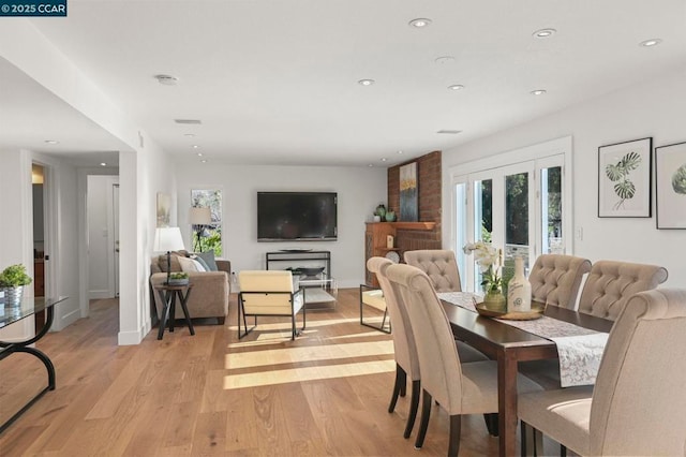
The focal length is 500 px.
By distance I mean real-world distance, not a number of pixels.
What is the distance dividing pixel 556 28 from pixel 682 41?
2.89 ft

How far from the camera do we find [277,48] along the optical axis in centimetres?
303

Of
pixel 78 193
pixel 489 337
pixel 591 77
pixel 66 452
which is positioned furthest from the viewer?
pixel 78 193

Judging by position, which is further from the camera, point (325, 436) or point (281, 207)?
point (281, 207)

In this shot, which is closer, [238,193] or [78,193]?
[78,193]

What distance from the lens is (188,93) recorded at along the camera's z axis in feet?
13.3

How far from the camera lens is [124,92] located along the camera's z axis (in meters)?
3.98

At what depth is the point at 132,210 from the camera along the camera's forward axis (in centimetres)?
517

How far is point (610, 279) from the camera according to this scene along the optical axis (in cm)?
295

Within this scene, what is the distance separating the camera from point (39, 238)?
635 cm

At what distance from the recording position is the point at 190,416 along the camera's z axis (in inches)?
129

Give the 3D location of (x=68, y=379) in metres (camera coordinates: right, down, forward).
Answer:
(-2.26, 1.24, 4.08)

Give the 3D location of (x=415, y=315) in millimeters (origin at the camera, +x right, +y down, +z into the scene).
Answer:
(383, 463, 2627)

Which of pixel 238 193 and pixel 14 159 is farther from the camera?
pixel 238 193

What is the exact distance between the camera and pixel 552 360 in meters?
2.90

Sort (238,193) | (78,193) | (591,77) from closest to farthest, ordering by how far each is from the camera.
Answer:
(591,77), (78,193), (238,193)

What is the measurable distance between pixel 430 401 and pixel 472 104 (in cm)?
282

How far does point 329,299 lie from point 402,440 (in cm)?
397

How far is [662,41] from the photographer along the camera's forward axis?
9.77 feet

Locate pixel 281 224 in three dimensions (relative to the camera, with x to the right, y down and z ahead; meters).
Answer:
(-1.16, -0.07, 9.29)

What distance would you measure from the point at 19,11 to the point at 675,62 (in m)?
3.96

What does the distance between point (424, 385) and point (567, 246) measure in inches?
109

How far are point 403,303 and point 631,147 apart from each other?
8.22 ft
